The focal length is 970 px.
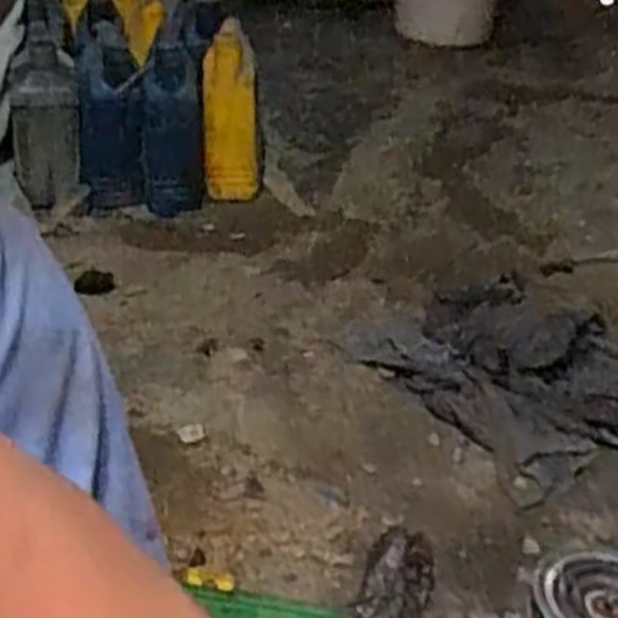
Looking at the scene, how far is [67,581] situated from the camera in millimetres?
297

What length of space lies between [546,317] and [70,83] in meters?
0.839

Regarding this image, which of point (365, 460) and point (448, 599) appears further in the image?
point (365, 460)

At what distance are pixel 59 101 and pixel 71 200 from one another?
164mm

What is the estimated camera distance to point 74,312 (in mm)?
409

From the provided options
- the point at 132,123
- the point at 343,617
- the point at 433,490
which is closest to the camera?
the point at 343,617

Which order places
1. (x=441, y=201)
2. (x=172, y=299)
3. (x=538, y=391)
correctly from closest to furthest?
1. (x=538, y=391)
2. (x=172, y=299)
3. (x=441, y=201)

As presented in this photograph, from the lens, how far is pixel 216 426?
1184 millimetres

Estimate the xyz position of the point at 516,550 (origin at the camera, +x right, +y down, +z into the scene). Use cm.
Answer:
(21.9, 25.5, 106.8)

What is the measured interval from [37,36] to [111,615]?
4.630ft

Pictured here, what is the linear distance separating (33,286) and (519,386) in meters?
0.953

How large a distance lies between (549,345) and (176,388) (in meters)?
0.483

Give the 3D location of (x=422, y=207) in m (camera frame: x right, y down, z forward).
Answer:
(0.220, -0.198, 1.903)

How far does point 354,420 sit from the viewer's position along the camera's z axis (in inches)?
47.71

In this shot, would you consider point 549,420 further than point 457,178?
No

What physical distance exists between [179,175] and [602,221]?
0.836 m

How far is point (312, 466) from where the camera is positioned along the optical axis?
3.760 feet

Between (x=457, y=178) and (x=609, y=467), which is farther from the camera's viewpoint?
(x=457, y=178)

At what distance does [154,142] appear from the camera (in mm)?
1569

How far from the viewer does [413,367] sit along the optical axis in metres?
1.273

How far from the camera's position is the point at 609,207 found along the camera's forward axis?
1876 millimetres

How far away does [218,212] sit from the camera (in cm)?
163.1

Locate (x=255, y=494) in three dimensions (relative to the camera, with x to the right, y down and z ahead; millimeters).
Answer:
(-61, 205, 1095)
